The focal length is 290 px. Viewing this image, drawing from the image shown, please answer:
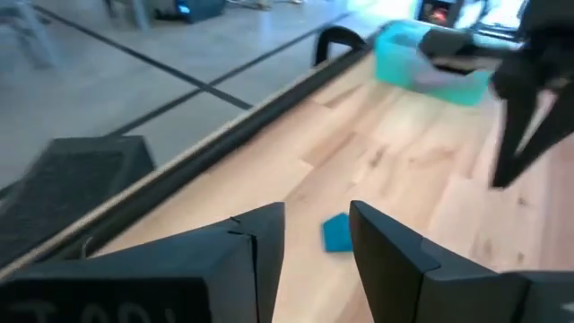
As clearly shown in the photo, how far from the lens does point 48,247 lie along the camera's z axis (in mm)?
247

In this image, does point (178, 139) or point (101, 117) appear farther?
point (101, 117)

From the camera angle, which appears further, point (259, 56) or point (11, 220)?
point (259, 56)

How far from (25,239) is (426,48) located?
747 mm

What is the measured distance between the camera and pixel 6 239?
560 millimetres

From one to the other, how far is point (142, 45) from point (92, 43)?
0.488 m

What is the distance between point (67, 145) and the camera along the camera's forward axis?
77.9 cm

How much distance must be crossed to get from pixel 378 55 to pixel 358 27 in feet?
10.359

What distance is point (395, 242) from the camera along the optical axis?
71 millimetres

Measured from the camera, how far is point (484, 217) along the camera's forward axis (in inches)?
11.70

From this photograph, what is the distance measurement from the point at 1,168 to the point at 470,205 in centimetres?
214.6

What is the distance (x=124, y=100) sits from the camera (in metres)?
2.060

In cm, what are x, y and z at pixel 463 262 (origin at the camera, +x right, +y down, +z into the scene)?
(3.7, 2.1, 6.2)

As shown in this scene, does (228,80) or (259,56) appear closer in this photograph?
(228,80)

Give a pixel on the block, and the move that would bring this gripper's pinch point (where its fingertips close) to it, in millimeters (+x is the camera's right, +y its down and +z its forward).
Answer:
(338, 234), offset (35, 45, 157)

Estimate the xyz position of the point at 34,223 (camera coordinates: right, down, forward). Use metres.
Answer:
(-0.525, 0.122, 0.590)

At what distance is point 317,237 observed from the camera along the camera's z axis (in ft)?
0.912

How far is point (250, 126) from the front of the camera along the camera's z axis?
0.380 m
